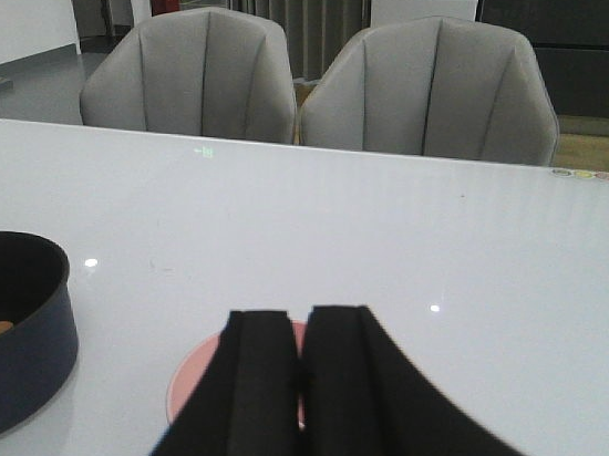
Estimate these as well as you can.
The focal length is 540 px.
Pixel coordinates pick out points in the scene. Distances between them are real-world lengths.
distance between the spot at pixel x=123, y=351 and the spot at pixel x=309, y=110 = 72.1 centimetres
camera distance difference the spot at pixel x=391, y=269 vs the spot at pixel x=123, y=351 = 11.8 centimetres
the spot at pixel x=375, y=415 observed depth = 8.9 centimetres
